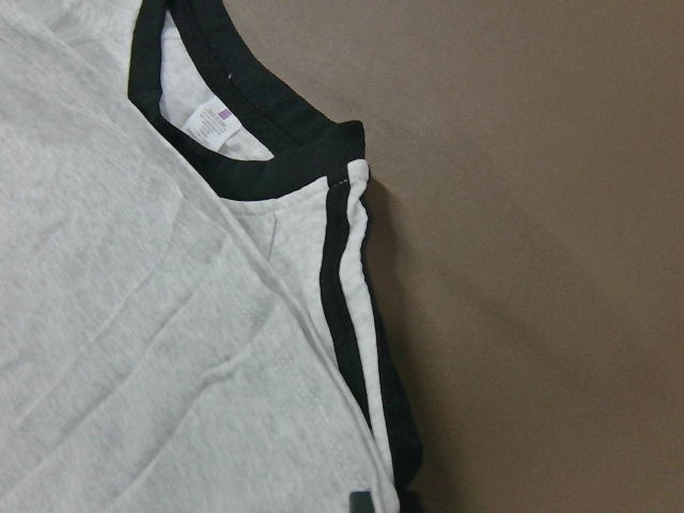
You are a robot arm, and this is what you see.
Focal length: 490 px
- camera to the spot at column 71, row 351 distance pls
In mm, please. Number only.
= 226
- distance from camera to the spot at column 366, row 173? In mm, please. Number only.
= 207
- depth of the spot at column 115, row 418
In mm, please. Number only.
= 214
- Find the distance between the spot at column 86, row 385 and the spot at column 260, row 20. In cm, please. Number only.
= 19.9
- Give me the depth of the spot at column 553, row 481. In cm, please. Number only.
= 19.0
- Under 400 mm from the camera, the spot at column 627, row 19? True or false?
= True
